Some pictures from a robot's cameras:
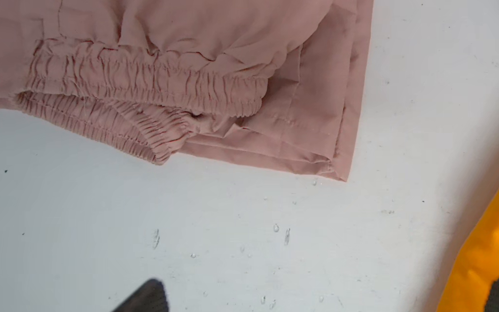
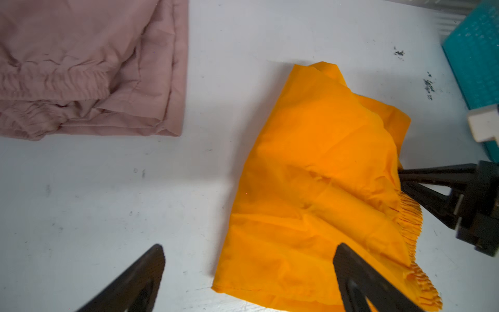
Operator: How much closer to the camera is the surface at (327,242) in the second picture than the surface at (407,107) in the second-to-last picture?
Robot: 3.3 inches
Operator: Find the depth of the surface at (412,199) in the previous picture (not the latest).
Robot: 10.5 inches
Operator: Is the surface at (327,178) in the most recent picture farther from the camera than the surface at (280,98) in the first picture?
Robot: no
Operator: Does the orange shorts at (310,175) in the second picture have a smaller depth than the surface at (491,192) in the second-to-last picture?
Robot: yes
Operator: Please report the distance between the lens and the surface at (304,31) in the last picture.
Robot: 13.3 inches
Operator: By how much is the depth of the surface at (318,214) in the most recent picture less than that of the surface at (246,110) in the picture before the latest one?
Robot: 2.0 inches
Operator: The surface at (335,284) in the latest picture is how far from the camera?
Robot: 7.8 inches
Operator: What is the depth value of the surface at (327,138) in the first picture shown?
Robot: 10.0 inches
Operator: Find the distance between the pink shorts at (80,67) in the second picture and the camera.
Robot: 7.4 inches
